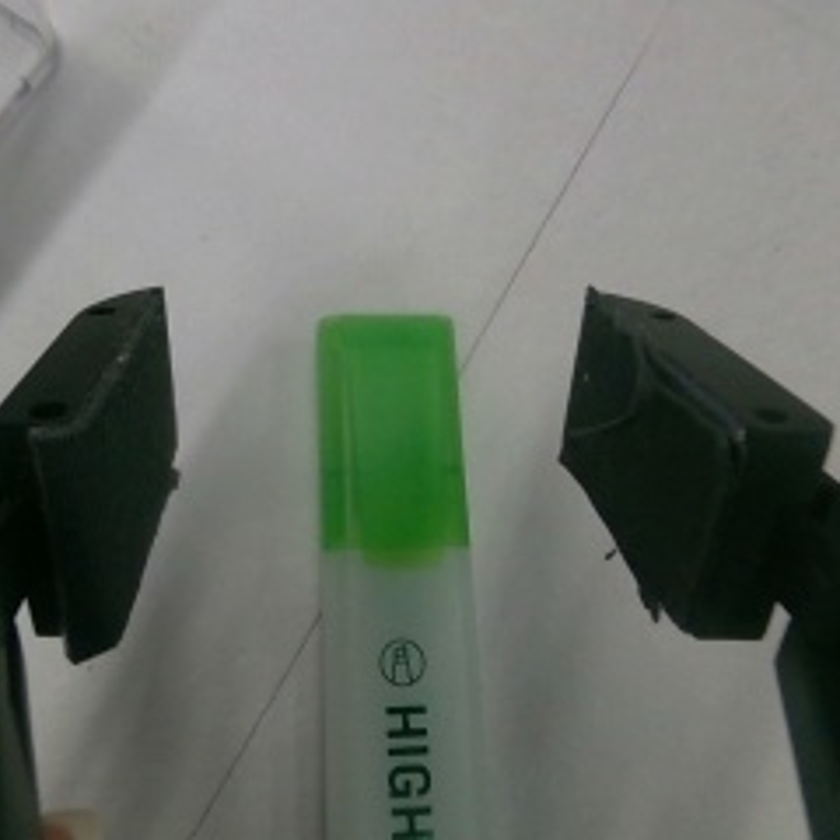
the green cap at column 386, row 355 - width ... 2.2 cm.
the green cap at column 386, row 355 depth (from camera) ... 12.4 cm.
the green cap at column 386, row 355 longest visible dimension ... 4.0 cm.
